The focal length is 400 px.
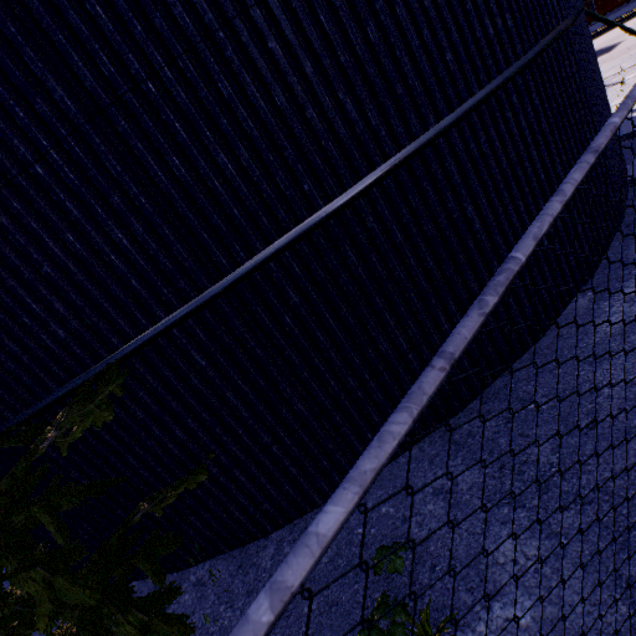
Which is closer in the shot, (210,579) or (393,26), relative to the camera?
(393,26)

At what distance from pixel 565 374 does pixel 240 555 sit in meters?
4.50

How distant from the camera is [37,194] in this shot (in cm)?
338

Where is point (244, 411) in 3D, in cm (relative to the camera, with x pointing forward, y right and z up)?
(431, -83, -105)

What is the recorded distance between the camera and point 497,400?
483 cm

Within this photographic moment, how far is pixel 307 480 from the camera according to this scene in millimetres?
4724

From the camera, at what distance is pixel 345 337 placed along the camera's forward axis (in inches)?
170

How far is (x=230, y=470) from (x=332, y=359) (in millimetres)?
1792

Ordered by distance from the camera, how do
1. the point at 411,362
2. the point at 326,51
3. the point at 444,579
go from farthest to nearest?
the point at 411,362
the point at 326,51
the point at 444,579

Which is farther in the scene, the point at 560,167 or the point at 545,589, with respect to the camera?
the point at 560,167

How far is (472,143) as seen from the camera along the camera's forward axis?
4514 millimetres

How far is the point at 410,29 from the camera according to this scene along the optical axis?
4022 mm

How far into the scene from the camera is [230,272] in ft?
12.6

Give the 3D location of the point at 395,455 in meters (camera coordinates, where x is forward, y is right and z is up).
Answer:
(4.87, 0.95, -1.71)

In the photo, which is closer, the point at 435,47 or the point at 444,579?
the point at 444,579

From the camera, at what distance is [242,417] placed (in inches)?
171

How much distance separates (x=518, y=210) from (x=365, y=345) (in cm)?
251

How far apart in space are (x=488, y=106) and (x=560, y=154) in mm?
1432

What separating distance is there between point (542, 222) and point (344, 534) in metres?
4.28

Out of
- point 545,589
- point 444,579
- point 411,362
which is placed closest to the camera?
point 545,589

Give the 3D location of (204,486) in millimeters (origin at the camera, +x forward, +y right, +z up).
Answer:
(4586, -1368, -2024)

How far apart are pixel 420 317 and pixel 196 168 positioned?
2.77m

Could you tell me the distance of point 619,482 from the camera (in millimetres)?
3380
